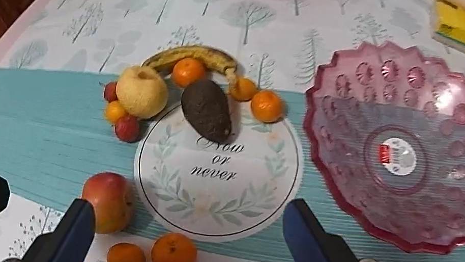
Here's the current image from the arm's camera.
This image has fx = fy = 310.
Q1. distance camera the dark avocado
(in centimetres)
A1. 35.4 cm.

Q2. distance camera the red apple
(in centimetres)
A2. 29.4 cm.

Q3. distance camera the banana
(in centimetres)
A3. 42.5 cm.

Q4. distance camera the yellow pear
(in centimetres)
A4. 37.4 cm.

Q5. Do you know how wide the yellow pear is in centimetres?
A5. 6.3 cm.

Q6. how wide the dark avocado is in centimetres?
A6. 5.4 cm.

